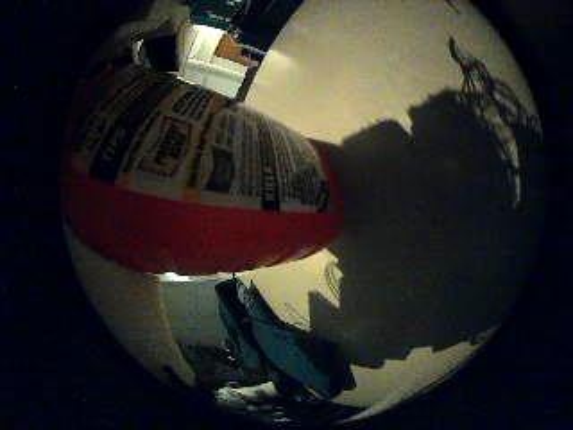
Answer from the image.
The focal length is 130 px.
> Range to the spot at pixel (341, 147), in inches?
3.5
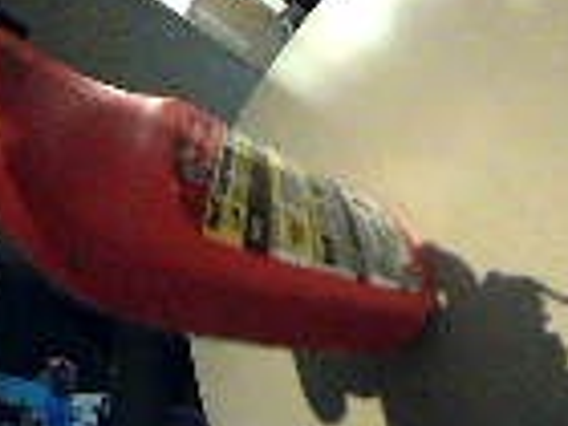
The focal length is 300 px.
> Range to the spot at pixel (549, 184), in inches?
3.9
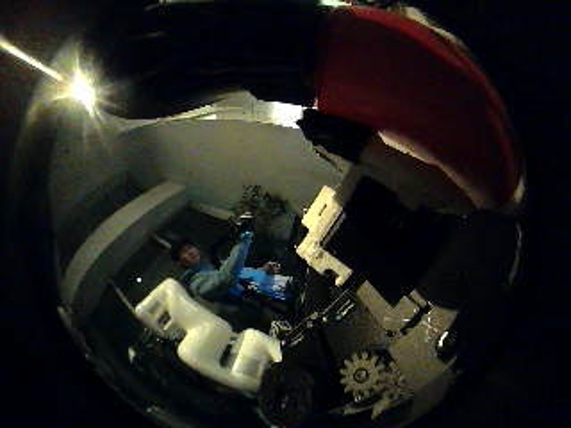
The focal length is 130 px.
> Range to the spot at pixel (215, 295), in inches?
24.8
